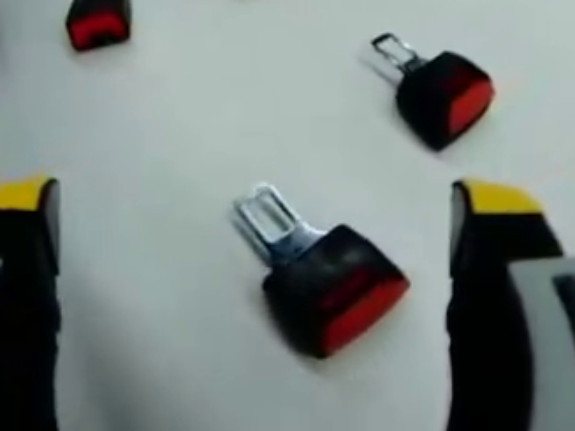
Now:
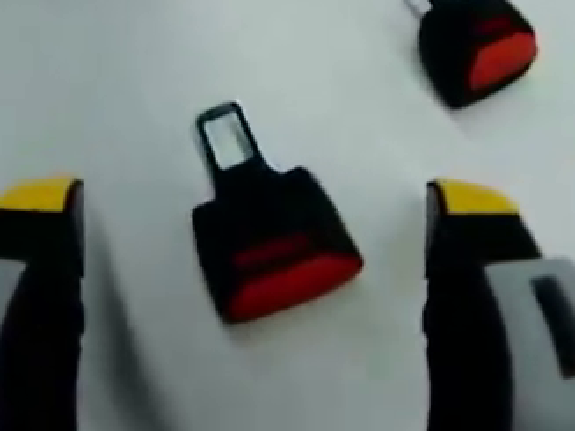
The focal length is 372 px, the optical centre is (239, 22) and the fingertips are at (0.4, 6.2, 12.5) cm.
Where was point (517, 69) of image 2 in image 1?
[480, 111]
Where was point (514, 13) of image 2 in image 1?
[471, 66]
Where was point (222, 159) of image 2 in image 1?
[267, 234]
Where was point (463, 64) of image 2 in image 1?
[442, 115]
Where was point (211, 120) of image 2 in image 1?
[247, 203]
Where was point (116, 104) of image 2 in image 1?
[144, 204]
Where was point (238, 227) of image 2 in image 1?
[309, 280]
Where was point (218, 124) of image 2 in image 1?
[254, 205]
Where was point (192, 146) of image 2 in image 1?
[231, 228]
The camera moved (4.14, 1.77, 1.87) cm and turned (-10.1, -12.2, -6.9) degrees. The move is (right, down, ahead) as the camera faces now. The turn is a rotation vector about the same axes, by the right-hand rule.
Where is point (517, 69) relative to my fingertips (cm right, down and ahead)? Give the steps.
Same point in image 1: (480, 111)
Lens distortion: noticeable, but triangulation still works here
With the camera's turn undone = (480, 111) rotated by (10.1, 12.2, 6.9) degrees = (589, 91)
Shift in x = 589 − 517 = 72 px
Pixels from centre = 589 − 239 = 350 px
Depth = (focal length × move right − pixels from centre × move ahead) / shift = (372 × 4.14 − 350 × 1.87) / 72 = (1540.08 − 654.5) / 72 = 885.58 / 72 = 12.3 cm
Right of the camera ≈ 11.7 cm
Down from the camera ≈ 2.0 cm
Offset = (right, down, depth) − fingertips = (11.7, 2.0, 12.3) − (0.4, 6.2, 12.5) = (11.3, -4.2, -0.2) cm
Would the fingertips close on that exact spot? no
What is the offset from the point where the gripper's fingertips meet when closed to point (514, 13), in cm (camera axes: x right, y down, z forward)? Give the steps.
Same point in image 1: (471, 66)
Lens distortion: too large to triangulate
Depth by eye ≈ 13.5 cm
Right of the camera ≈ 12.5 cm
Down from the camera ≈ -0.4 cm
Offset = (right, down, depth) − fingertips = (12.5, -0.4, 13.5) − (0.4, 6.2, 12.5) = (12.1, -6.6, 1.0) cm
Would the fingertips close on that exact spot? no
